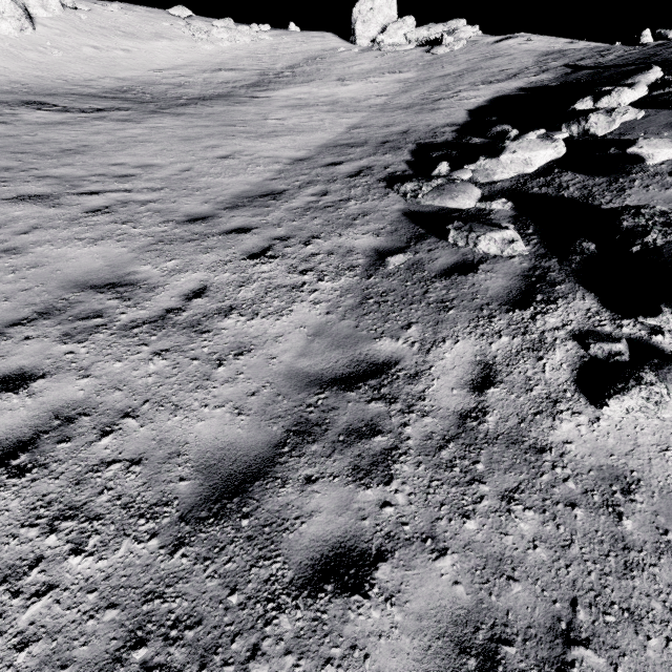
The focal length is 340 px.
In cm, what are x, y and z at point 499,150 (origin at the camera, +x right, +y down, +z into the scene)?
(346, -393, 713)

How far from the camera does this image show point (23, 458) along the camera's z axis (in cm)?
316

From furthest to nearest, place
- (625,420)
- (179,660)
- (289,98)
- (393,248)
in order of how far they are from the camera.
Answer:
1. (289,98)
2. (393,248)
3. (625,420)
4. (179,660)

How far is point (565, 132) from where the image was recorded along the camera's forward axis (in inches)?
312

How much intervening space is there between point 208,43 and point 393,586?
3273 cm

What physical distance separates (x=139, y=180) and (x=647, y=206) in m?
10.2

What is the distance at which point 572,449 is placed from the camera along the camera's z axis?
316 cm

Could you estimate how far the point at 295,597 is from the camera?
95.0 inches

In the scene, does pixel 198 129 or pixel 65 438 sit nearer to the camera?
pixel 65 438

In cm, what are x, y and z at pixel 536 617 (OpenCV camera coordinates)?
(136, 191, 228)

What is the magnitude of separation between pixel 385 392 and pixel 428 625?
201 cm

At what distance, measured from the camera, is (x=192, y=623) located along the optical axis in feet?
7.64

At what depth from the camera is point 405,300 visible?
4.73m

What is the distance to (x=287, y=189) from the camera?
806 centimetres

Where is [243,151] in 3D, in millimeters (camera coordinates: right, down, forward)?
(-2807, -5566, 10148)

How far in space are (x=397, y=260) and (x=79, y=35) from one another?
2915 cm

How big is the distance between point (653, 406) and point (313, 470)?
10.7 ft

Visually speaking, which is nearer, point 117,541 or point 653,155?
point 117,541

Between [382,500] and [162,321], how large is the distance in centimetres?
369

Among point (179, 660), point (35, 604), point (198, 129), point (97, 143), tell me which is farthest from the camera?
point (198, 129)

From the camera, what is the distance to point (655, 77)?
28.2ft

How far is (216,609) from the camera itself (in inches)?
93.7

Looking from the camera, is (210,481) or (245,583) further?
(210,481)
